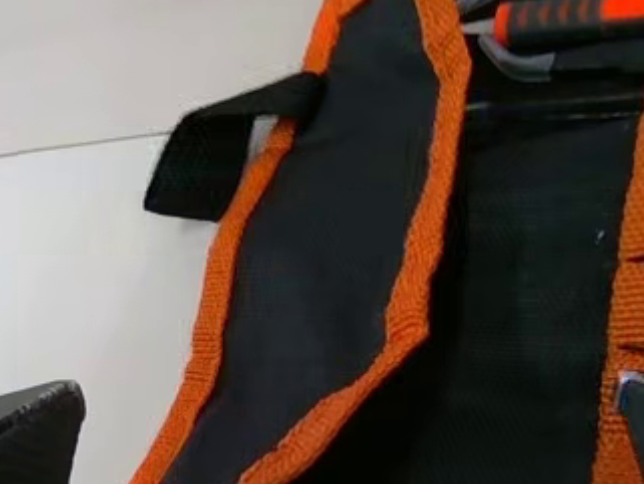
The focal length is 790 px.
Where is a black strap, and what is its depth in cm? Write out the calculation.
Position in the image: (205, 155)
Edge pixels: (161, 213), (281, 79)
Size in the image = √((281 - 161)² + (213 - 79)²) = 180 px
Real size ≈ 5.0 cm
Depth = focal length × real size / size in the image = 790 × 5.0 / 180 = 21.9 cm
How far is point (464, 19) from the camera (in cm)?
20.0
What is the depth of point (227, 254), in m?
0.195
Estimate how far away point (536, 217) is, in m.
0.162
